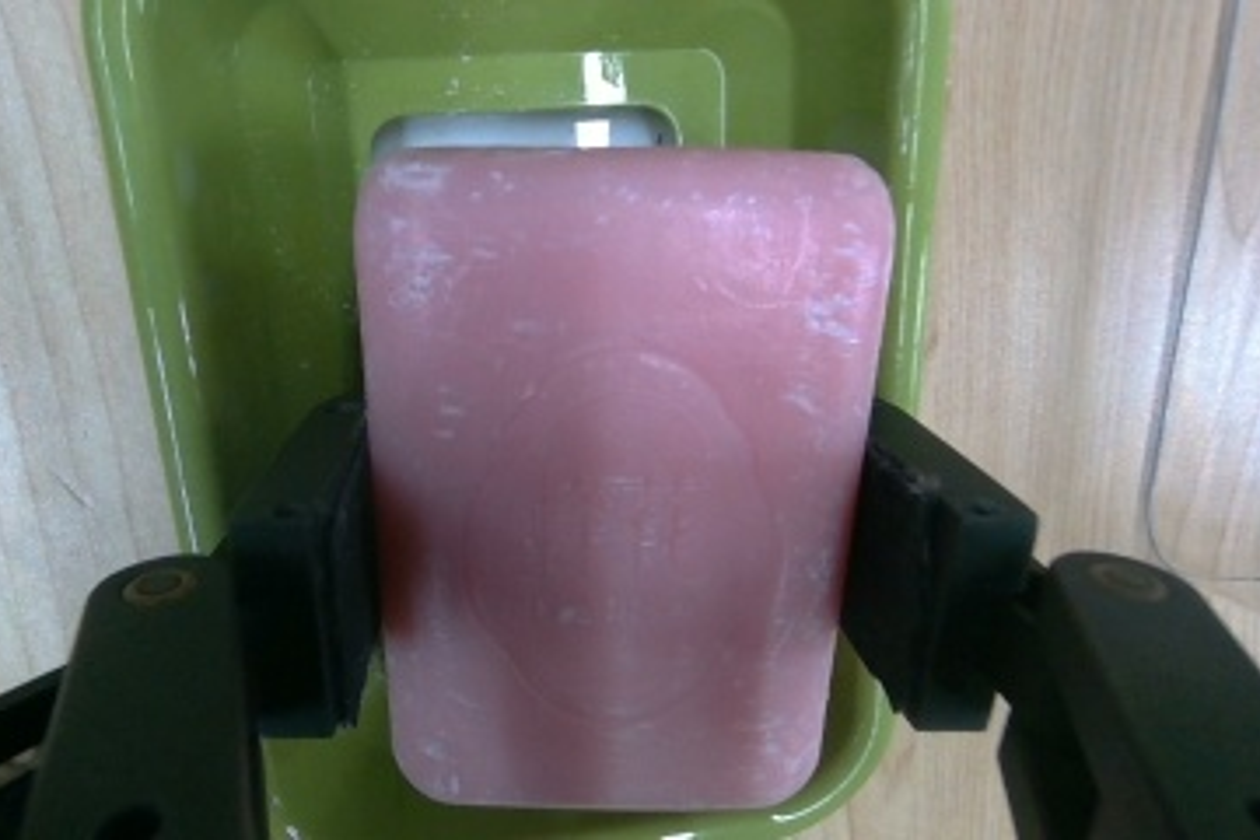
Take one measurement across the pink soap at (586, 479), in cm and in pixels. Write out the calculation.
True span ≈ 4.7 cm
Endpoints: (376, 479), (855, 479)
Span in the image = 855 − 376 = 479 px
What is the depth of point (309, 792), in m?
0.103
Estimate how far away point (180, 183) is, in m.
0.084
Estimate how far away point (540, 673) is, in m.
0.080
